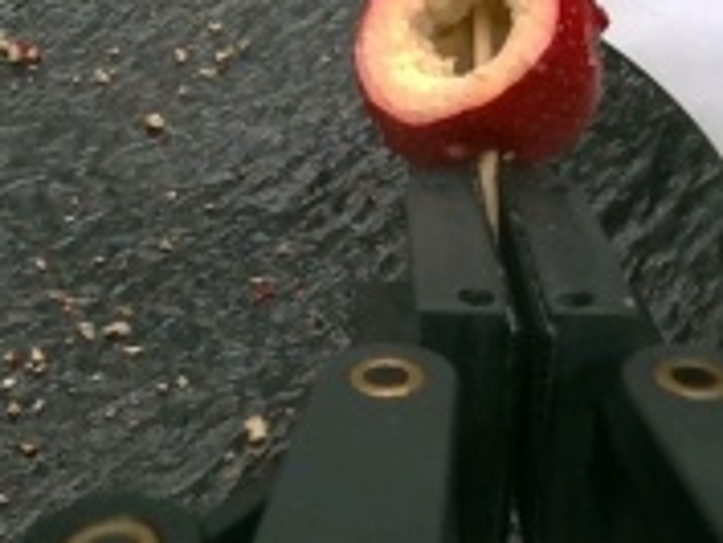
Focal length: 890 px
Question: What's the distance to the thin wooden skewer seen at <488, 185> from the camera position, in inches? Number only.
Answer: 3.9

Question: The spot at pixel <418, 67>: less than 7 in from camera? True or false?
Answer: True.

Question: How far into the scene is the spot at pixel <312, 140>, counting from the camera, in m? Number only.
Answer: 0.219

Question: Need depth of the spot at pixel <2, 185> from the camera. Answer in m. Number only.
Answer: 0.193

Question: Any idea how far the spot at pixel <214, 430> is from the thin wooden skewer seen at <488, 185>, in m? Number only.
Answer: 0.082

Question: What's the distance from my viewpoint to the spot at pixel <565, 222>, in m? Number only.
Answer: 0.090

